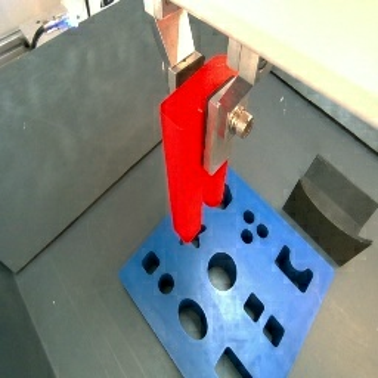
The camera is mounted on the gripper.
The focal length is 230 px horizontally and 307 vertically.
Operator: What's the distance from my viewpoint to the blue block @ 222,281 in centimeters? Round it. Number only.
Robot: 38
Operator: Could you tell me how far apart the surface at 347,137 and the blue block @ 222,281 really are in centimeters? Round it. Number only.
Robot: 38
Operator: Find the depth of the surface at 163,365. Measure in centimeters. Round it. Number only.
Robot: 33
